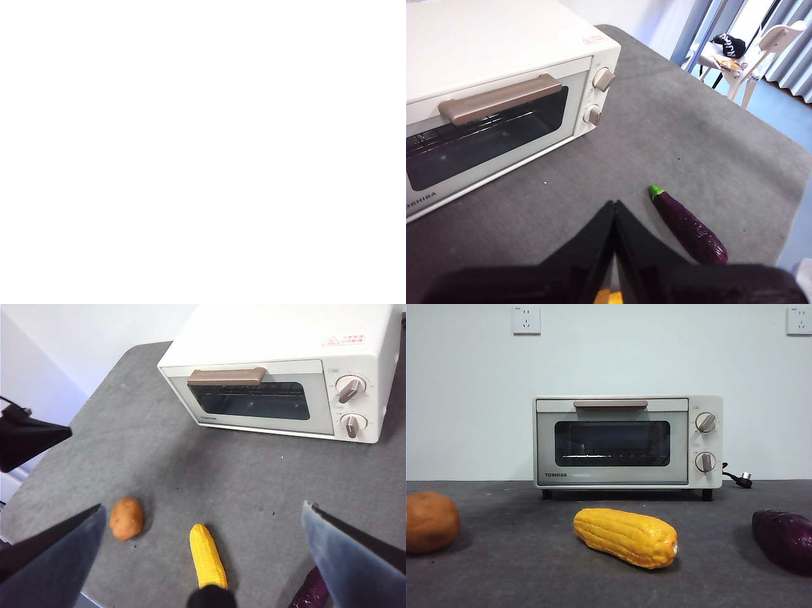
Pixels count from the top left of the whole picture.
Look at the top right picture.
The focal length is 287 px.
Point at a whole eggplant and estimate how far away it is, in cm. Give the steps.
Pixel: (688, 226)
Endpoints: (674, 235), (697, 217)
Apparent size = √((697 - 674)² + (235 - 217)²) = 29 px
Real size ≈ 4.8 cm
Distance = focal length · real size / apparent size = 287 · 4.8 / 29 = 47.5 cm
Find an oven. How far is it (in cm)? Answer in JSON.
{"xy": [502, 96], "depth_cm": 30.9}
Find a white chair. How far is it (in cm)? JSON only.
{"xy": [761, 50], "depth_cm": 168.1}
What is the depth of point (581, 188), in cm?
49.3
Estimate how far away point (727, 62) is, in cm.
188.5
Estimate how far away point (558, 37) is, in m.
0.406
